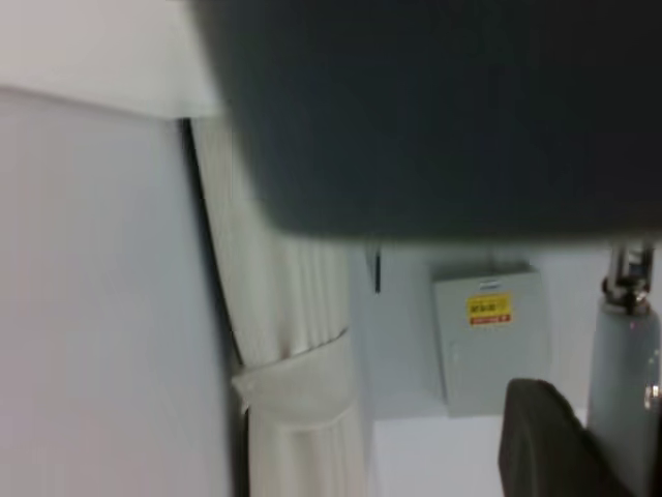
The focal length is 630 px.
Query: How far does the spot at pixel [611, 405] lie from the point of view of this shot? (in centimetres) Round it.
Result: Estimated at 11cm.
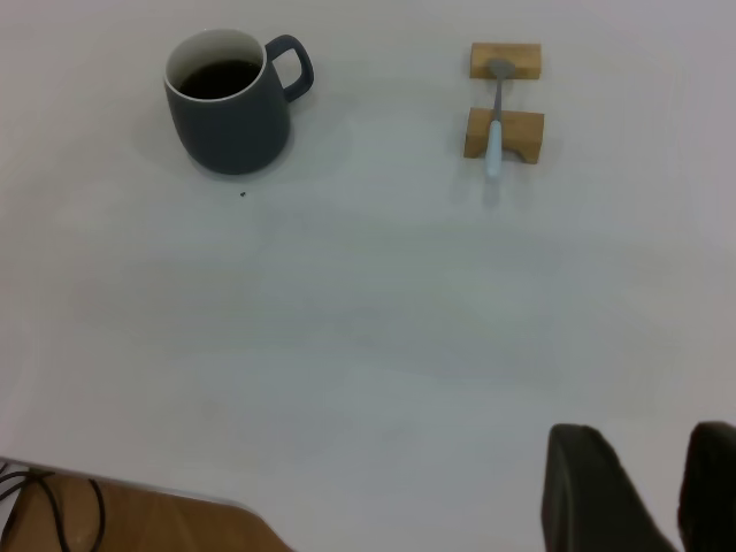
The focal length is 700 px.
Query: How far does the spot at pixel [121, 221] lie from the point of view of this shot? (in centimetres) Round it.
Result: Estimated at 57cm.
